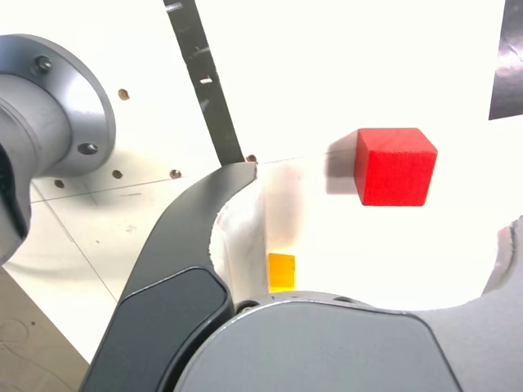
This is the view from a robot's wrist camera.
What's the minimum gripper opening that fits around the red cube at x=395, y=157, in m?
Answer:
Around 0.052 meters.
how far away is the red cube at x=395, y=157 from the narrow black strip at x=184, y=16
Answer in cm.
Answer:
Around 15.7 centimeters.
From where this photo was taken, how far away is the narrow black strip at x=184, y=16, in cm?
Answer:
Around 19.9 centimeters.
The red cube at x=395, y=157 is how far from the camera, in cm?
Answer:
Around 19.1 centimeters.
